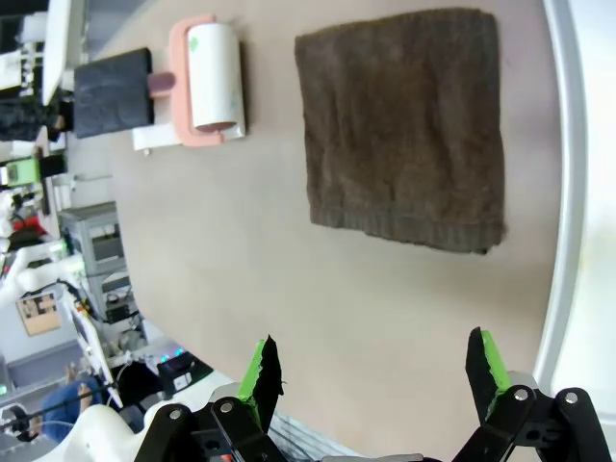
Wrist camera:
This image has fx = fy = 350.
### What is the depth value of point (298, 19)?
269mm.

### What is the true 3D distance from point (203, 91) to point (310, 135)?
115mm.

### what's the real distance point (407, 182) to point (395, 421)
224mm.

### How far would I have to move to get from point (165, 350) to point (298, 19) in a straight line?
2204mm.

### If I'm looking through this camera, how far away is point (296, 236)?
330mm.

